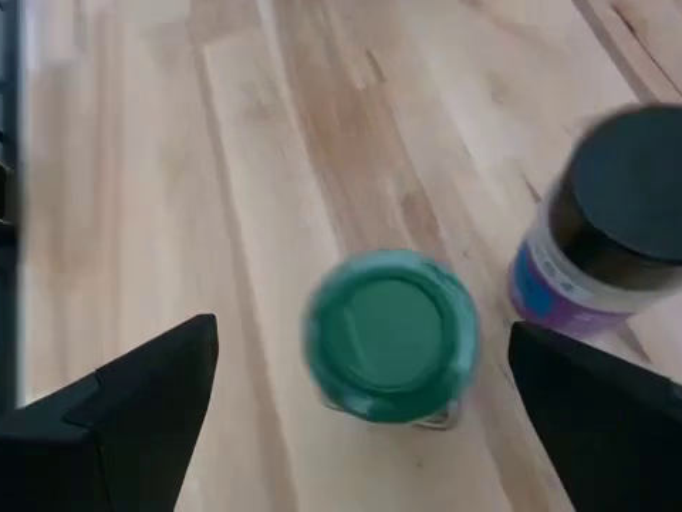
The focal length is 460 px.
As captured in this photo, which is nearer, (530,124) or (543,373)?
(543,373)

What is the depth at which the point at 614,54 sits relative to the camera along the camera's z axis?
0.842 feet

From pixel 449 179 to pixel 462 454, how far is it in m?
0.14

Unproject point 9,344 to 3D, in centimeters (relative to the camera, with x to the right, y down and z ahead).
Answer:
(-19.2, 5.1, 25.5)

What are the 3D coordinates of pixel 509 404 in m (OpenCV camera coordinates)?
(0.074, 0.065, 0.204)

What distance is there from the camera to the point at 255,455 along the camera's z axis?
8.43 inches

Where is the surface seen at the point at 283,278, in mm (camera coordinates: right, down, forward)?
(-31, 12, 243)

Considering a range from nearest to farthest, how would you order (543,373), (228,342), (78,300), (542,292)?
(543,373) → (542,292) → (228,342) → (78,300)

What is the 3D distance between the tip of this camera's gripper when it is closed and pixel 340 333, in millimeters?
11

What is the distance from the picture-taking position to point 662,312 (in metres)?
0.21

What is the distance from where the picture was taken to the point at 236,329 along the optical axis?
0.24 metres

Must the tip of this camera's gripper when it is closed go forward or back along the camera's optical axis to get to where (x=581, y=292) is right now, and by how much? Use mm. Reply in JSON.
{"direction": "forward", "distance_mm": 31}

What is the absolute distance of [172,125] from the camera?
0.29 metres

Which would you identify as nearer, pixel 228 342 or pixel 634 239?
pixel 634 239

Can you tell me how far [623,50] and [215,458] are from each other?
30.2 centimetres

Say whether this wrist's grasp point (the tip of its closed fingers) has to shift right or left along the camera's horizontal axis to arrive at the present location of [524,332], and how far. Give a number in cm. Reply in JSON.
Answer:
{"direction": "right", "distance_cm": 3.4}

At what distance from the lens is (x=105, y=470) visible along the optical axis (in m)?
0.06

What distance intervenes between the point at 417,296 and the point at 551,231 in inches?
1.92

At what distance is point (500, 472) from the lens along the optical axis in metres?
0.20

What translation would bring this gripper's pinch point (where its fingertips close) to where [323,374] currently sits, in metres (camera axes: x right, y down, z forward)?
(-0.011, 0.011, 0.006)

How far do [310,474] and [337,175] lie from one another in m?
0.15

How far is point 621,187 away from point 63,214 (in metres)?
0.30

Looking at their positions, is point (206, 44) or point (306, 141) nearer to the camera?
point (306, 141)

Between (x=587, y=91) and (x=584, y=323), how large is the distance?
0.15 meters

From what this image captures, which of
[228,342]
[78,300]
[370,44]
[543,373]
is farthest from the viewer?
[370,44]

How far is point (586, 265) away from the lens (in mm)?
128

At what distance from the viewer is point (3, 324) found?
0.856 ft
